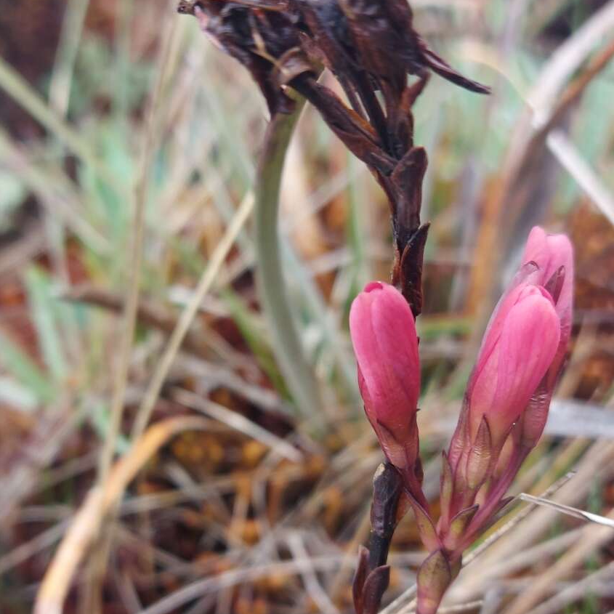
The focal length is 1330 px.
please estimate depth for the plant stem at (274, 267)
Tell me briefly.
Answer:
Depth: 22.7 cm.
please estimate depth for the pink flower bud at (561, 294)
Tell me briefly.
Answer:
Depth: 15.3 cm.
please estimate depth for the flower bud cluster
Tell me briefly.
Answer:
Depth: 14.7 cm.
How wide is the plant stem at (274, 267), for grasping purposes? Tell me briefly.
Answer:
Close to 0.4 cm.
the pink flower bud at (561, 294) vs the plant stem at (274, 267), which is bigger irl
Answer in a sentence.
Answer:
The plant stem is the larger one.
